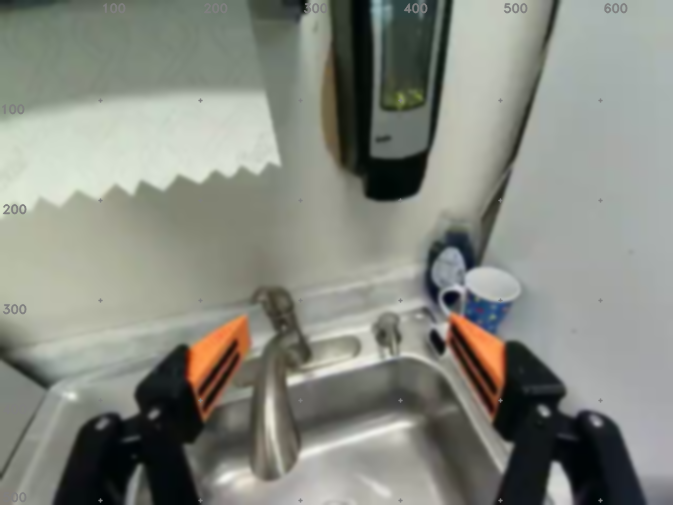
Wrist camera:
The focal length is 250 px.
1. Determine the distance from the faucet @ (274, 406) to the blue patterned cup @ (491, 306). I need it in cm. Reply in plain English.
The actual distance between the faucet @ (274, 406) and the blue patterned cup @ (491, 306) is close to 36.9 cm.
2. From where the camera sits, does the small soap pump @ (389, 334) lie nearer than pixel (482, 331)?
nope
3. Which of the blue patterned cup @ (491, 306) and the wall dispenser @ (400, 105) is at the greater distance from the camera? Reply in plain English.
Between the blue patterned cup @ (491, 306) and the wall dispenser @ (400, 105), the more distant from the lens is the blue patterned cup.
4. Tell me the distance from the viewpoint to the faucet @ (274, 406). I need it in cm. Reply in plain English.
From the viewpoint of this photo, the faucet @ (274, 406) is 25.6 cm away.
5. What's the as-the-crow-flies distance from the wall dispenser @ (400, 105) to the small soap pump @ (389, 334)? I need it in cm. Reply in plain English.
The wall dispenser @ (400, 105) and the small soap pump @ (389, 334) are 37.7 cm apart.
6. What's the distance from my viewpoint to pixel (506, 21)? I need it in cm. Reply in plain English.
Measured from the camera, pixel (506, 21) is 32.7 cm away.
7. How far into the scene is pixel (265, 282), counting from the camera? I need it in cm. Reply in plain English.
The camera sees pixel (265, 282) at a depth of 51.1 cm.
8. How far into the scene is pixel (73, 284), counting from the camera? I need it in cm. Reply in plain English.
Along the camera's viewing axis, pixel (73, 284) is 41.2 cm out.
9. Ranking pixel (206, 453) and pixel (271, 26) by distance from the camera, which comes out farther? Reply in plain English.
Of the two, pixel (206, 453) and pixel (271, 26), the farther is pixel (206, 453).
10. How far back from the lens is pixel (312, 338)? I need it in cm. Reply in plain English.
The depth at pixel (312, 338) is 54.7 cm.
